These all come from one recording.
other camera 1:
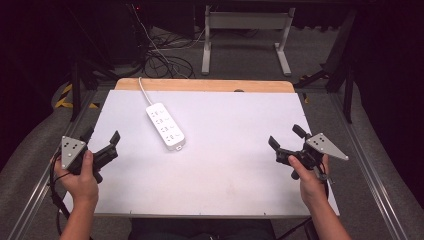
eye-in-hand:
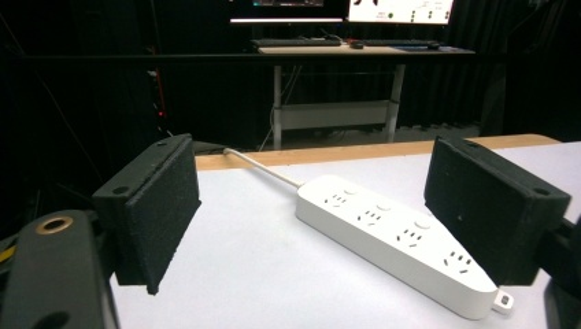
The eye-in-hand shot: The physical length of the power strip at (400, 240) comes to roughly 201 millimeters.
